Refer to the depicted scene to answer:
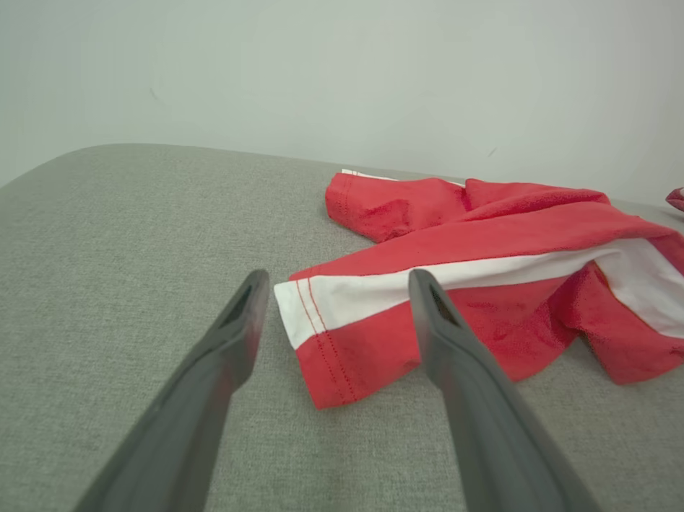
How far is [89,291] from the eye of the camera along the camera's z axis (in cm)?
20.2

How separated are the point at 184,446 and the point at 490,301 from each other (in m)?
0.17

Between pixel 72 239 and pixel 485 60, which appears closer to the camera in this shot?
pixel 72 239

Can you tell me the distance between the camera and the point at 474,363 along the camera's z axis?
0.234 ft

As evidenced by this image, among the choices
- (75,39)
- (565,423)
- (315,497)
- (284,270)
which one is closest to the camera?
(315,497)

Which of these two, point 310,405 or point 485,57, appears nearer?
point 310,405

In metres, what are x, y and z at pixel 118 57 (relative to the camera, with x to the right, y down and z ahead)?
(-0.337, -0.300, 0.498)

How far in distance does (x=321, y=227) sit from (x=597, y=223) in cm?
17.9

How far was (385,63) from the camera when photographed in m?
0.53

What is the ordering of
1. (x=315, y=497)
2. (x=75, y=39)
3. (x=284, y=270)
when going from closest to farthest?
(x=315, y=497) → (x=284, y=270) → (x=75, y=39)

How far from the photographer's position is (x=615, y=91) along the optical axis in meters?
0.57

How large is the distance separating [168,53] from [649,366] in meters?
0.64

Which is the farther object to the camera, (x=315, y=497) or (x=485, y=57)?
(x=485, y=57)

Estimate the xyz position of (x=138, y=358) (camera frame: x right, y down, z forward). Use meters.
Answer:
(-0.103, 0.052, 0.174)

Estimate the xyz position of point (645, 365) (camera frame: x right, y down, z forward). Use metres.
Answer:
(0.163, 0.059, 0.190)

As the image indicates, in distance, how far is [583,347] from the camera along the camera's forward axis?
0.22 m

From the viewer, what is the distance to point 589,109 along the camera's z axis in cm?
58.1

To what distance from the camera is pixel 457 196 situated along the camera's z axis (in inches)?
13.33

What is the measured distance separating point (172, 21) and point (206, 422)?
1.952 feet

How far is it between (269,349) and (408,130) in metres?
0.50

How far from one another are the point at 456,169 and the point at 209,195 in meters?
0.46

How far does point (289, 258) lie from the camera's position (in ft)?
0.80

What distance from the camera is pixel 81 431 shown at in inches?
5.73
